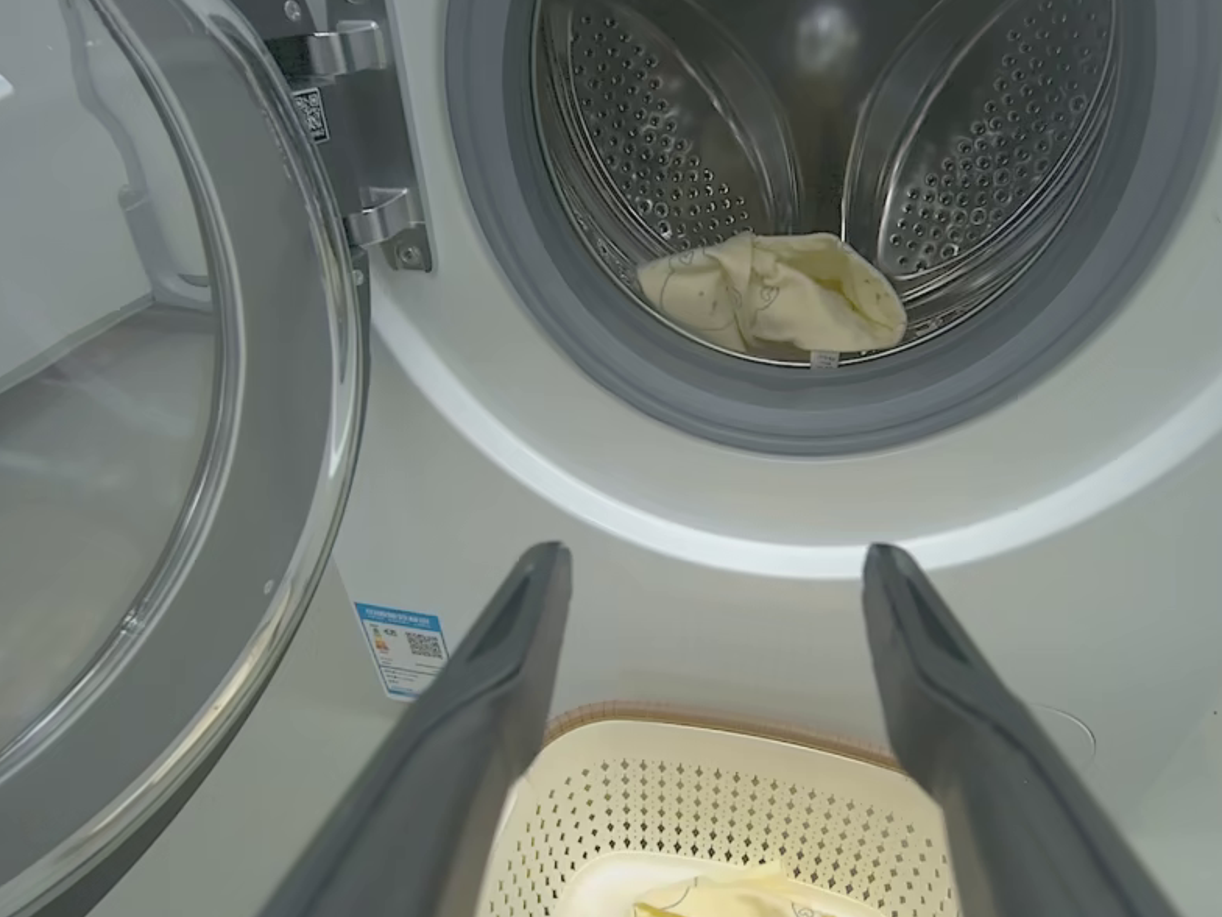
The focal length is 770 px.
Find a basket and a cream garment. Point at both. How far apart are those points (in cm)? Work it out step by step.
Basket: pixel (652, 805), depth ≈ 50.9 cm
Cream garment: pixel (756, 290), depth ≈ 46.9 cm
Offset across the image ≈ 34.0 cm
Depth offset = 50.9 − 46.9 = 4.0 cm
Straight-line distance = √(offset across the image² + depth offset²) = √(34.0² + 4.0²) = 34.2 cm
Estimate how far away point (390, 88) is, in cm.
34.2
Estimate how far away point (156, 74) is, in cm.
22.5
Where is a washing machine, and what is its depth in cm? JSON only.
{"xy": [209, 189], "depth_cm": 24.6}
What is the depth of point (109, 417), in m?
0.265
